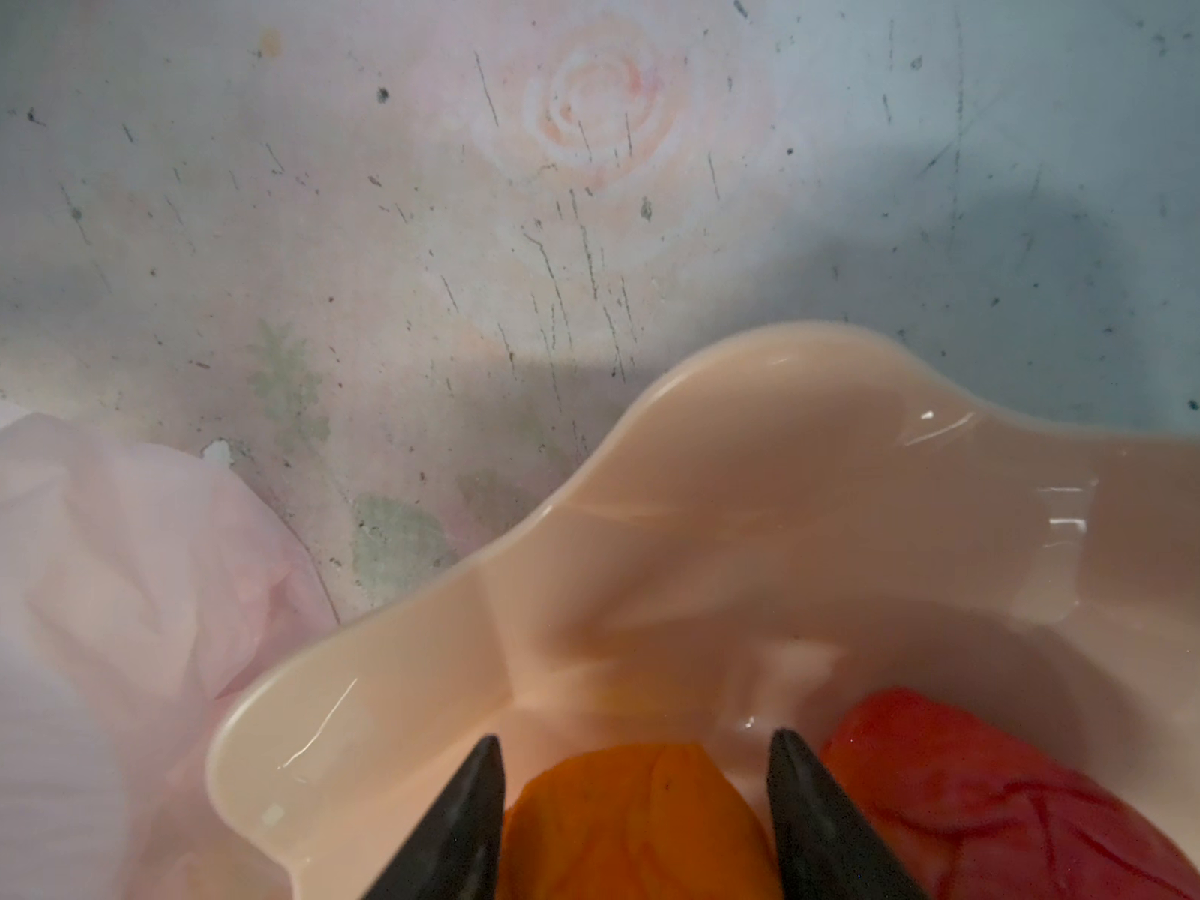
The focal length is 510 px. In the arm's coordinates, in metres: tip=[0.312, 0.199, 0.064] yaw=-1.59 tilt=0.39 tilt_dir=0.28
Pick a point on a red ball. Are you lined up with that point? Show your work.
Red ball: at (991, 803)
Where the gripper would land: (624, 757)
Error right in the image ≈ 0.063 m
Error up in the image ≈ -0.002 m
Image right, in the arm's axes = (cos(yaw), sin(yaw)) = (cos(-1.59), sin(-1.59)) = (-0.019, -1.000)
Image up, in the arm's axes = (-sin(yaw), cos(yaw)) = (1.000, -0.019)
Move = error right * image right + error up * image up = 0.063 * (-0.019, -1.000) + (-0.002) * (1.000, -0.019) = (-0.003, -0.063) m
Goal = tip + move = (0.312, 0.199) + (-0.003, -0.063) = (0.309, 0.136) m
Distance to move = sqrt((-0.003)^2 + (-0.063)^2) = 0.063 m
Lined up (within 0.02 m)? 0.063 >= 0.02, so no
